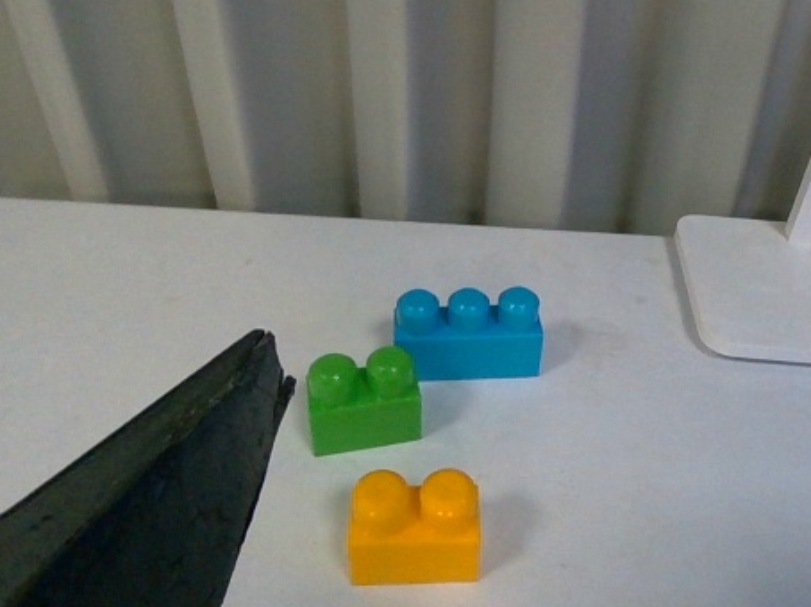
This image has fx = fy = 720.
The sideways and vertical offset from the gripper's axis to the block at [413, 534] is 5 centimeters to the left and 23 centimeters down.
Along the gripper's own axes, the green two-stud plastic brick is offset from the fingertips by 9 centimeters to the left, 23 centimeters down and 22 centimeters forward.
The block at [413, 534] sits 28 centimeters from the gripper's fingertips.
